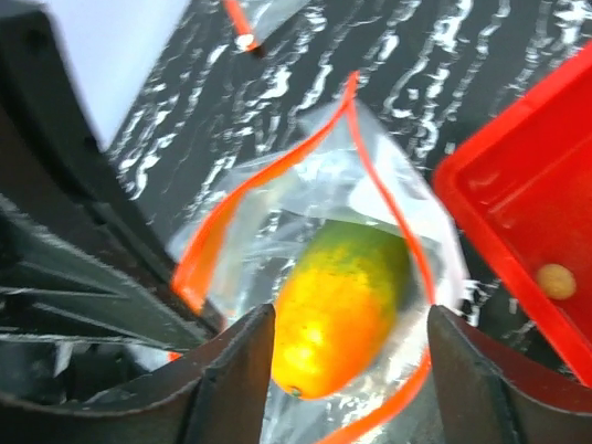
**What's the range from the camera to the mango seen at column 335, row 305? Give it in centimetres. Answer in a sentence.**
The mango seen at column 335, row 305 lies at roughly 23.4 centimeters from the camera.

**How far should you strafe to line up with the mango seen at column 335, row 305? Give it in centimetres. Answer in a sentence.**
The horizontal offset in the image from the tool tip to the mango seen at column 335, row 305 is 0.9 centimeters left.

